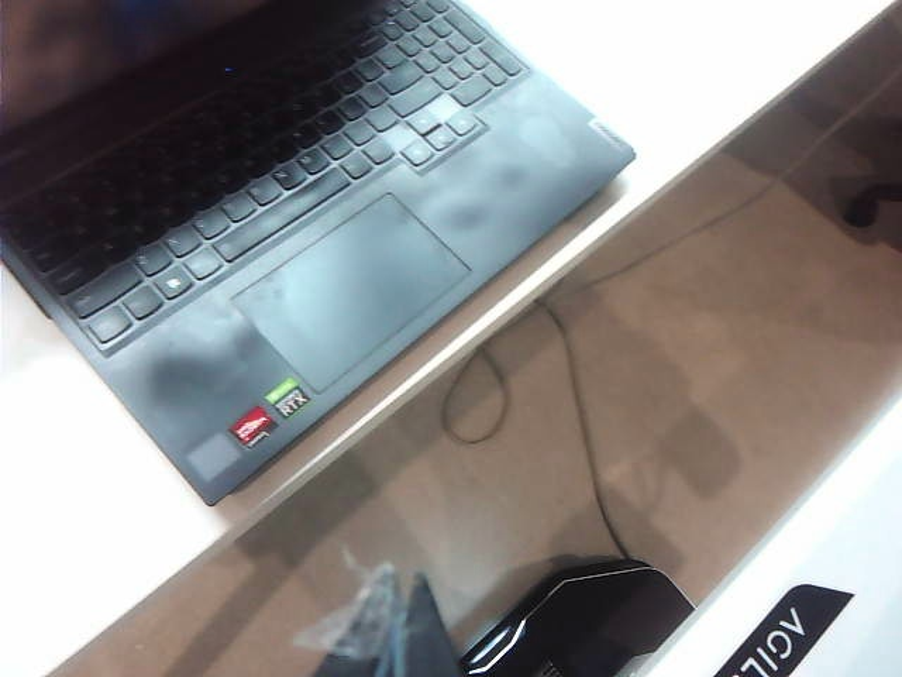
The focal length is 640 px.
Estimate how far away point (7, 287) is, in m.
0.37
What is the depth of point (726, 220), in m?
1.46
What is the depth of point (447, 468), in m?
1.12
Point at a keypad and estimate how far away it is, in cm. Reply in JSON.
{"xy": [254, 154], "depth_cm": 40.4}
